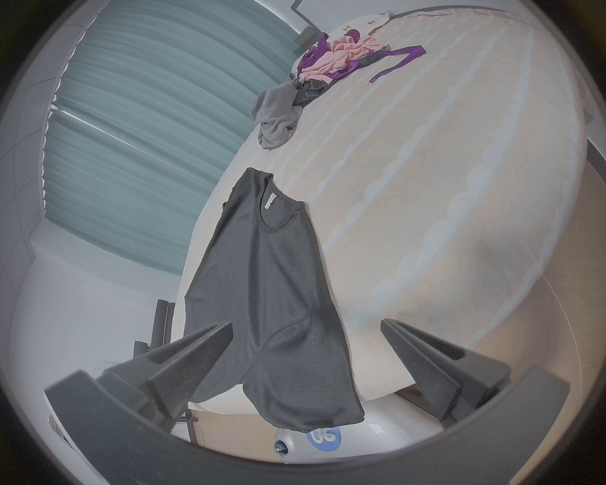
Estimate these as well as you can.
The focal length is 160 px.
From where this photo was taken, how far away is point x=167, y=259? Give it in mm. ~2047 mm
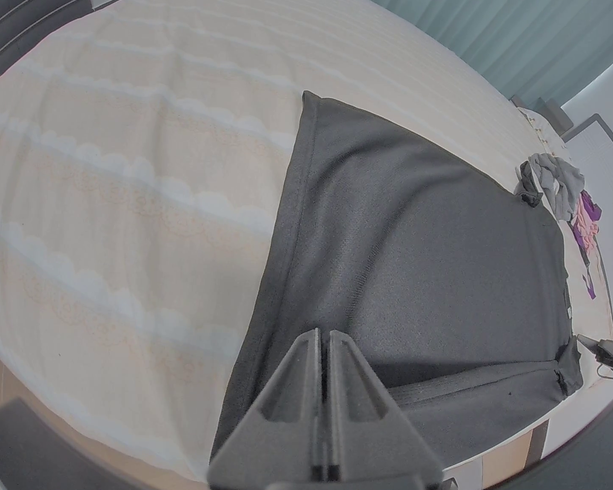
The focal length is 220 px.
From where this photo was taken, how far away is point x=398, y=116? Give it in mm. ~244 mm
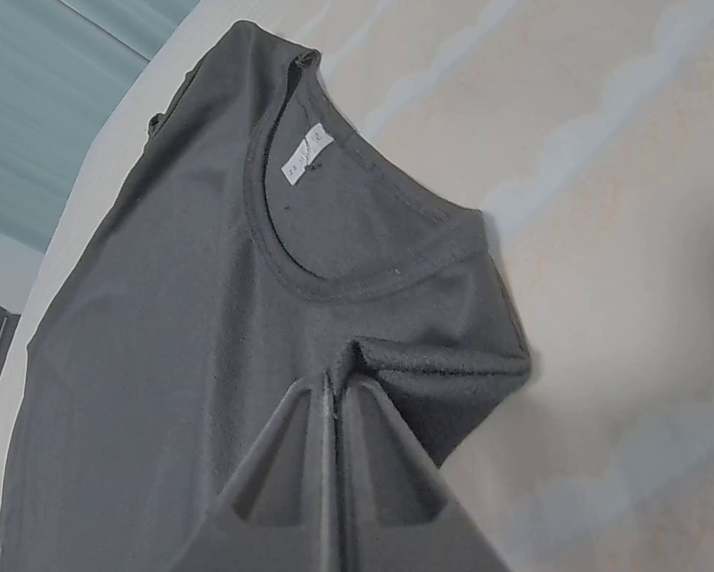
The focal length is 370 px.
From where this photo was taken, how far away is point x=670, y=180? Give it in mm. ~81 mm
